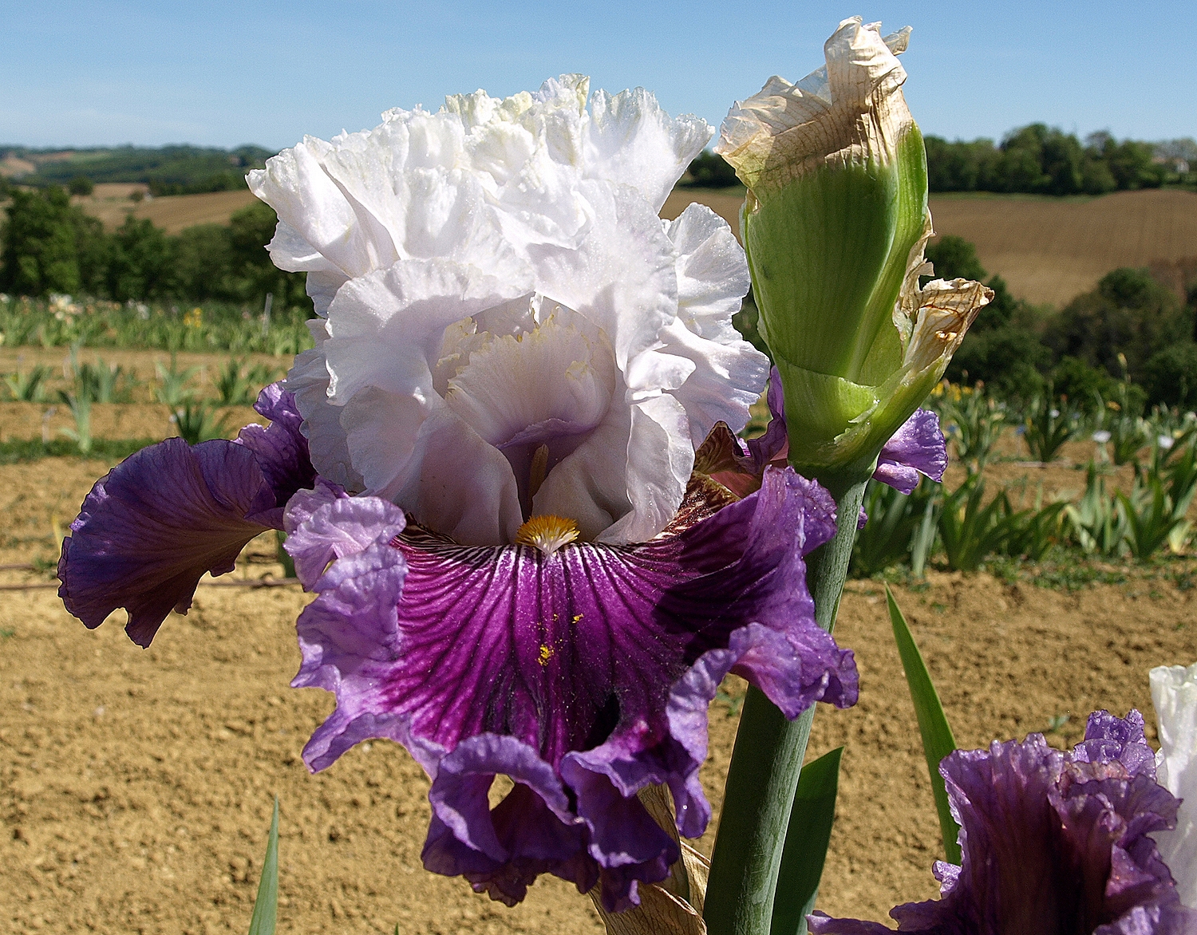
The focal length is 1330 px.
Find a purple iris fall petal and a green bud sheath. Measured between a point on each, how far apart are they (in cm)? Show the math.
Purple iris fall petal: pixel (565, 676), depth ≈ 20.0 cm
Green bud sheath: pixel (843, 250), depth ≈ 21.3 cm
Gap in the image plane ≈ 7.9 cm
Depth gap = 21.3 - 20.0 = 1.3 cm
Total distance = sqrt(gap in the image plane^2 + depth gap^2) = sqrt(7.9^2 + 1.3^2) = 8.0 cm
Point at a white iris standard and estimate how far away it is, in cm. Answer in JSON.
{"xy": [512, 313], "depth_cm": 23.5}
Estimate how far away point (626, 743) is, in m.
0.19
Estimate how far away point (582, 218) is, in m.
0.22
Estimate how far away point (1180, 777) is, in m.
0.21
